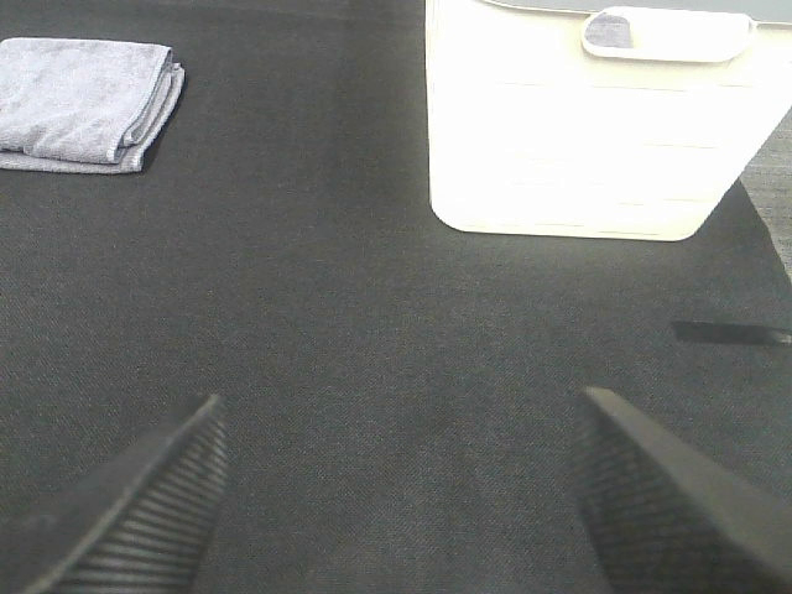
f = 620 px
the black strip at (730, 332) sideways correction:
right: 9.5 inches
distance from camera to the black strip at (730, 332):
17.3 inches
